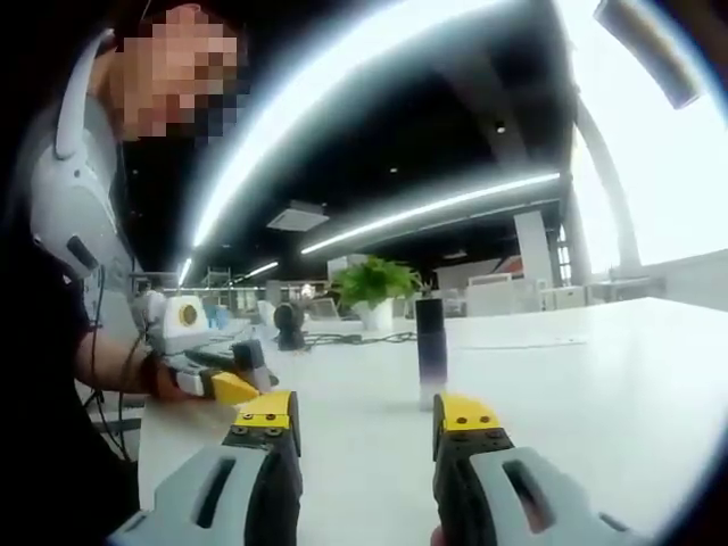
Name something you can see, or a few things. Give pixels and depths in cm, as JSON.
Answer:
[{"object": "bottle", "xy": [432, 347], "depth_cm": 22.8}]

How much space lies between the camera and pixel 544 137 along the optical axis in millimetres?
2139

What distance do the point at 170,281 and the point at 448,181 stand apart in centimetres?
590.3

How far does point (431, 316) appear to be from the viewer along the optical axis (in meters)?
0.230

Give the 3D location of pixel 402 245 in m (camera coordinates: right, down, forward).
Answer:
(0.596, -0.793, 5.354)

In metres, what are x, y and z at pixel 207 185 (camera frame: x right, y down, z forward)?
(-2.301, -1.297, 2.527)

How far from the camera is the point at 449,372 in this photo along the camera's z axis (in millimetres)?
354

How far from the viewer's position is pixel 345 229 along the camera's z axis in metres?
4.684

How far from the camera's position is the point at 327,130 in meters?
2.178

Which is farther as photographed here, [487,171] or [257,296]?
[257,296]

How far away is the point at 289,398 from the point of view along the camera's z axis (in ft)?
0.306

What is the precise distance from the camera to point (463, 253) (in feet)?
16.828

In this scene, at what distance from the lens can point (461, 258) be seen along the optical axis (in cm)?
513.6

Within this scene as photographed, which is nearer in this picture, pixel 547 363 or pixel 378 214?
pixel 547 363

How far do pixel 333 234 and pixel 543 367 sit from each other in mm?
4719

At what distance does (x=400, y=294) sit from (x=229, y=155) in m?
2.614

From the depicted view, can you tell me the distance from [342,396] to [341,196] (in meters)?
3.642

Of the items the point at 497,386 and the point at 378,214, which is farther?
the point at 378,214
